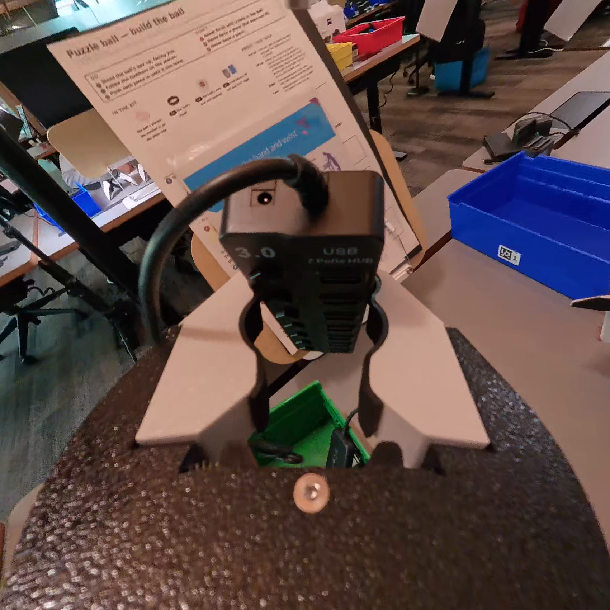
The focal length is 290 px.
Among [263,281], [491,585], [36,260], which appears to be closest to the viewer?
[491,585]

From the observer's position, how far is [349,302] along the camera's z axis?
0.113 metres

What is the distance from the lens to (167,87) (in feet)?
1.094

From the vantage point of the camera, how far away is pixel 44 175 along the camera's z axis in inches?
19.91

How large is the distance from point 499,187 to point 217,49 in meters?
0.592

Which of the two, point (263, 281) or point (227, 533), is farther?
point (263, 281)

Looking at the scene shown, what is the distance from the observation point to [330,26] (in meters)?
1.877

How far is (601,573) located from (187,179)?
15.93 inches

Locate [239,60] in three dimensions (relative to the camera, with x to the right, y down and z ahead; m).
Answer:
(-0.080, -0.309, 0.355)

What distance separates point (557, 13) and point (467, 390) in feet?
15.396

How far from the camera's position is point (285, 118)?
376 mm

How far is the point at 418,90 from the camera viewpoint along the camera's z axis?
3.123 metres

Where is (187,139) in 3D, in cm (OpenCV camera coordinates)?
(-13.9, -19.9, 34.3)

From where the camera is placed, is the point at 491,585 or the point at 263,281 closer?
the point at 491,585

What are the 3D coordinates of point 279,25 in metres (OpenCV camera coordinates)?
(-0.032, -0.368, 0.367)

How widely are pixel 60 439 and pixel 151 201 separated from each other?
129.0 centimetres

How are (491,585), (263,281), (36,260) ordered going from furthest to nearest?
(36,260), (263,281), (491,585)

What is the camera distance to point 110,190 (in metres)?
1.467

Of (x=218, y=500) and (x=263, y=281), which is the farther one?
(x=263, y=281)

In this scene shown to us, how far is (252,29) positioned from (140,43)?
136 millimetres

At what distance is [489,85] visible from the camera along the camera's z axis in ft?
9.162

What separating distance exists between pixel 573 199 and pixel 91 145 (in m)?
1.612

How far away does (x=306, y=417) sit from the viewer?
42.6cm
